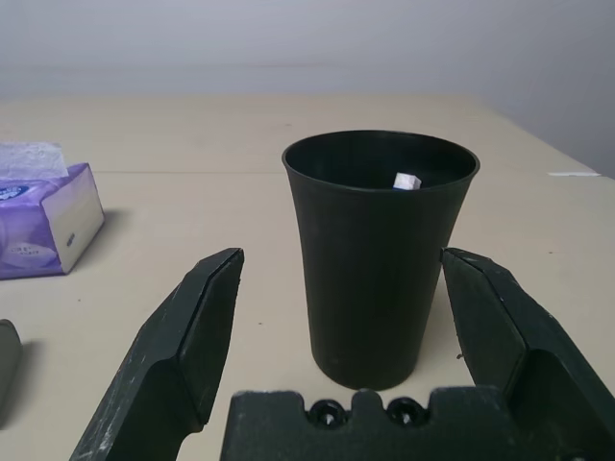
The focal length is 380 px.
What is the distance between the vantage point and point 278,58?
1103mm

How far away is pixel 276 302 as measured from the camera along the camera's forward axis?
26.7cm

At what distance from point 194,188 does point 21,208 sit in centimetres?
20.1

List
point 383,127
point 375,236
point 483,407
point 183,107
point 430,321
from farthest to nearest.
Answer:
point 183,107
point 383,127
point 430,321
point 375,236
point 483,407

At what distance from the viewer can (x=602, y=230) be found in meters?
0.354

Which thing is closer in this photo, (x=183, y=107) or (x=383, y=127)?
(x=383, y=127)

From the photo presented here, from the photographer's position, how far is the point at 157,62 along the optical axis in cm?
114.2

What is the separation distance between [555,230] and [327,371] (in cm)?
28.3

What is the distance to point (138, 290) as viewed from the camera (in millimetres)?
279

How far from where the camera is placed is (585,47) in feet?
3.453

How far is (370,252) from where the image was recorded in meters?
0.155

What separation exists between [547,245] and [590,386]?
31.1cm

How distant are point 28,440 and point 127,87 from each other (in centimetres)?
123.1

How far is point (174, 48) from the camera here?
1118 millimetres

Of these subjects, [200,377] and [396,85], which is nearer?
[200,377]

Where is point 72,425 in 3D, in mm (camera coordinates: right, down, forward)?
(-112, 94, 183)

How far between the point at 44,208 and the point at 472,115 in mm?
812

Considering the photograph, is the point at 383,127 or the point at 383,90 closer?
the point at 383,127

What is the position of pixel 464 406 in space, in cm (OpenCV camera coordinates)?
(2.7, 2.8, 6.2)

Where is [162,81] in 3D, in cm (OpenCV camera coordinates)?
(-43.3, -47.6, 116.6)

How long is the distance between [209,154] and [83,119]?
0.431 meters

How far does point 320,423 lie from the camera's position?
6.3 cm

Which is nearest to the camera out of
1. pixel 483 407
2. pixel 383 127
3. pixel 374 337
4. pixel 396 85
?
pixel 483 407
